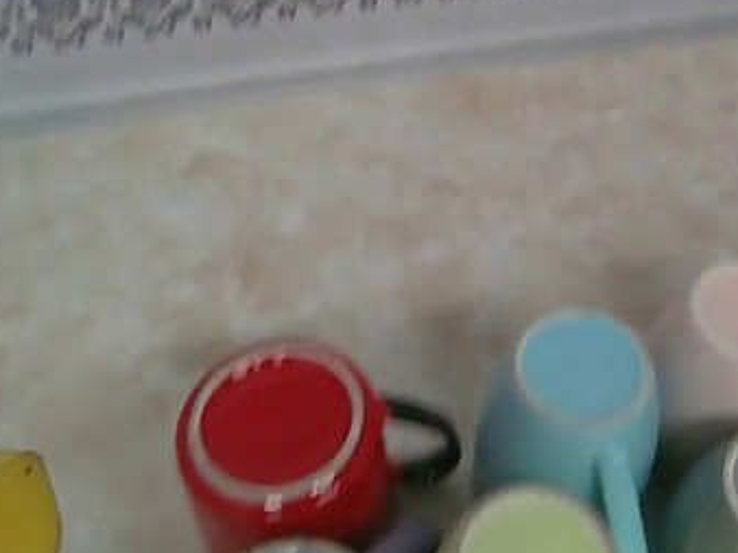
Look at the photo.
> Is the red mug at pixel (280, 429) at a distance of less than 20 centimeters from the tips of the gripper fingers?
No.
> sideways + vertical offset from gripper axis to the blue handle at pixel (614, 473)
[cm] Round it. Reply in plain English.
To line the gripper up with the blue handle at pixel (614, 473) in its own frame, it should move 5 centimeters to the right and 17 centimeters down.
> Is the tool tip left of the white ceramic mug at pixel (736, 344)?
Yes.
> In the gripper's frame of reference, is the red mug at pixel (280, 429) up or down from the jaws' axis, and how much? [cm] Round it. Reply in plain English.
The TCP, moving up or down in the end effector's frame to center on the red mug at pixel (280, 429), needs to go 16 centimeters down.
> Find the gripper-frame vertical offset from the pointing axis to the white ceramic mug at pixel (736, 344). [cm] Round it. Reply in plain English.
The gripper's vertical error to the white ceramic mug at pixel (736, 344), expressed in its own frame, is 14 centimeters down.
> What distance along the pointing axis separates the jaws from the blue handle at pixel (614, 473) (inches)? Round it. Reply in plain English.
The forward distance from the fingertips along the tool axis to the blue handle at pixel (614, 473) is 7 inches.
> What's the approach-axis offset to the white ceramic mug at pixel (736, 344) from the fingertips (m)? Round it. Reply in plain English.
Depth-wise, along the approach, the white ceramic mug at pixel (736, 344) lies in front of the fingers by 0.22 meters.
